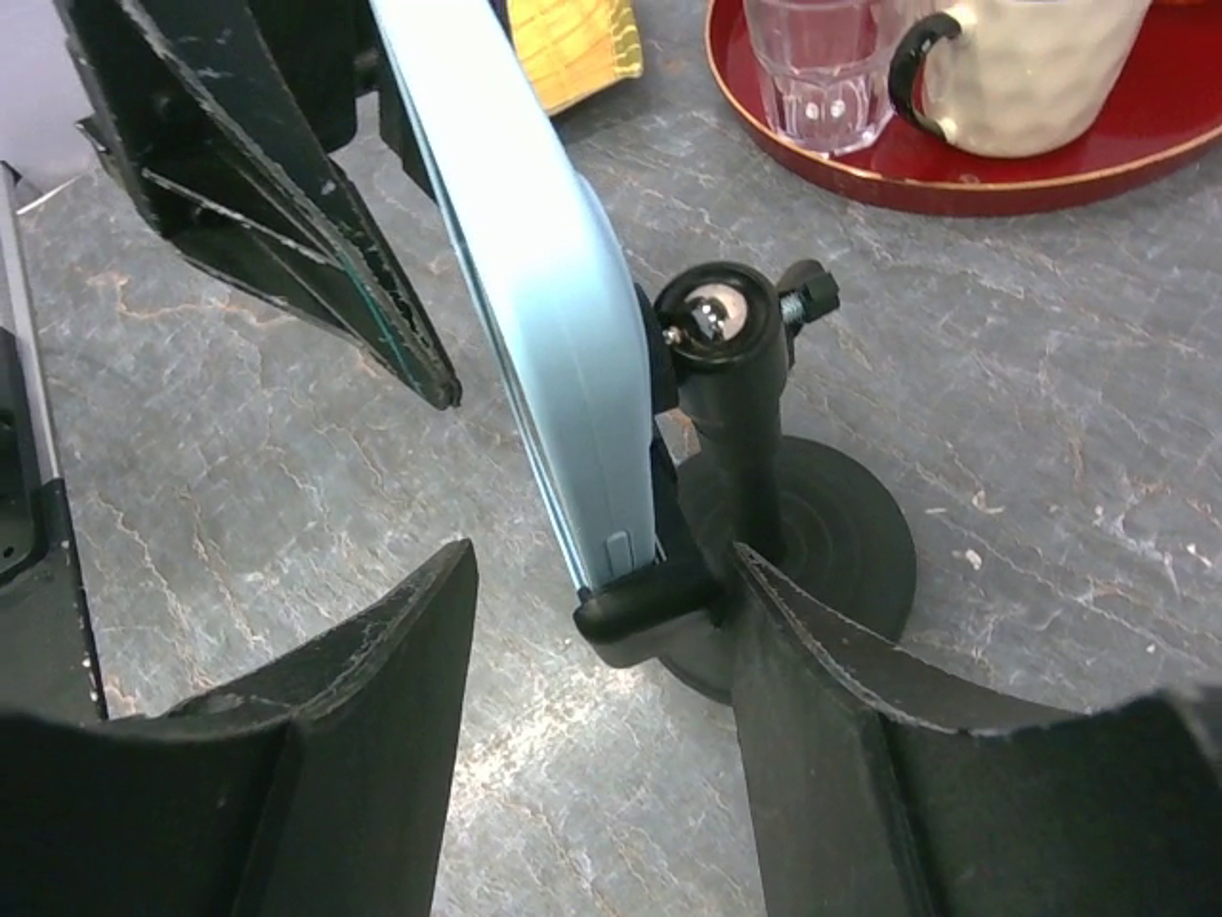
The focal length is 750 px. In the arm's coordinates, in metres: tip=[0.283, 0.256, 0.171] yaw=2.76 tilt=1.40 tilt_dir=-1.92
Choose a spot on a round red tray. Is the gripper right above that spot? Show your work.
Round red tray: pixel (1159, 119)
Spot straight below the gripper: (688, 719)
Error right in the image ≈ 0.245 m
Error up in the image ≈ 0.261 m
Image right, in the arm's axes = (cos(yaw), sin(yaw)) = (cos(2.76), sin(2.76)) = (-0.928, 0.372)
Image up, in the arm's axes = (-sin(yaw), cos(yaw)) = (-0.372, -0.928)
Move = error right · image right + error up · image up = 0.245 · (-0.928, 0.372) + 0.261 · (-0.372, -0.928) = (-0.324, -0.151) m
Goal = tip + move = (0.283, 0.256) + (-0.324, -0.151) = (-0.041, 0.105) m
Distance to move = √((-0.324)² + (-0.151)²) = 0.357 m
Lined up (within 0.02 m)? 0.357 ≥ 0.02, so no
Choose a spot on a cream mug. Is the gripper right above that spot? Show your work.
Cream mug: pixel (1020, 71)
Spot straight below the gripper: (688, 719)
Error right in the image ≈ 0.168 m
Error up in the image ≈ 0.248 m
Image right, in the arm's axes = (cos(yaw), sin(yaw)) = (cos(2.76), sin(2.76)) = (-0.928, 0.372)
Image up, in the arm's axes = (-sin(yaw), cos(yaw)) = (-0.372, -0.928)
Move = error right · image right + error up · image up = 0.168 · (-0.928, 0.372) + 0.248 · (-0.372, -0.928) = (-0.248, -0.168) m
Goal = tip + move = (0.283, 0.256) + (-0.248, -0.168) = (0.035, 0.088) m
Distance to move = √((-0.248)² + (-0.168)²) = 0.300 m
Lined up (within 0.02 m)? 0.300 ≥ 0.02, so no
